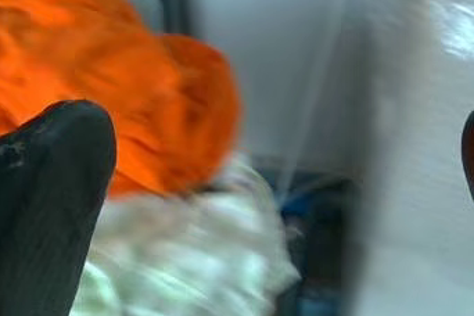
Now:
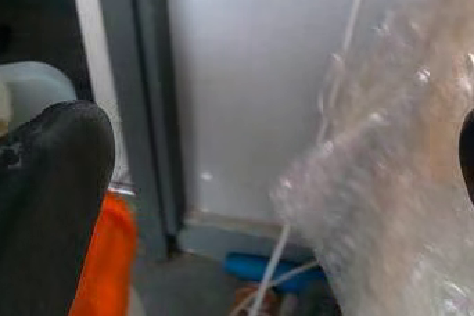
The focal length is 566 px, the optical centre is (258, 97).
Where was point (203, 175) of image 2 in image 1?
hidden
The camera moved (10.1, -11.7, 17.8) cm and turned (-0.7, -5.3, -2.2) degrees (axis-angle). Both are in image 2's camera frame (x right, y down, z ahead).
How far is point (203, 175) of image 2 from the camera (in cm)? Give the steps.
In image 1: hidden, so can't triangulate
Depth by eye: about 95.1 cm
